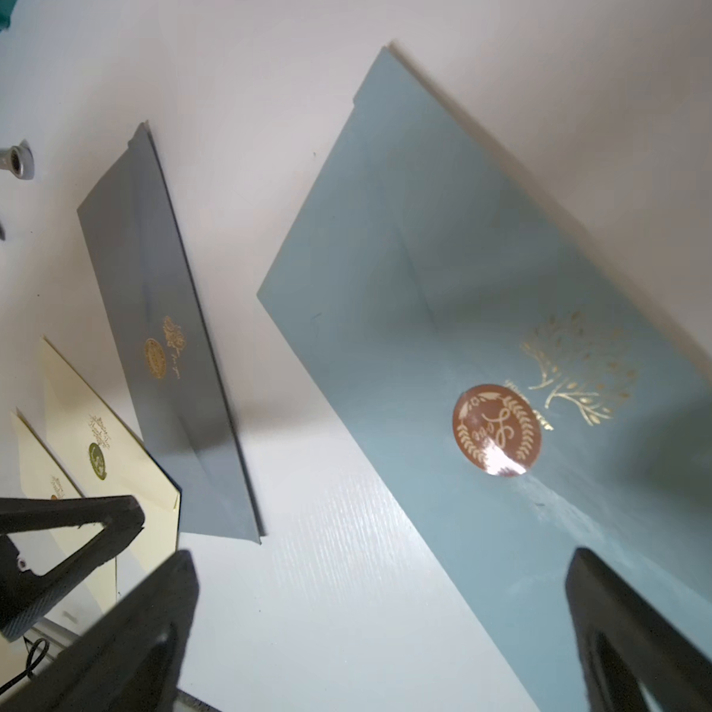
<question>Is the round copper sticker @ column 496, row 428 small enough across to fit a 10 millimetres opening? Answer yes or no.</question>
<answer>No</answer>
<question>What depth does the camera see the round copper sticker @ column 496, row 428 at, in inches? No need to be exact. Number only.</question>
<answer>5</answer>
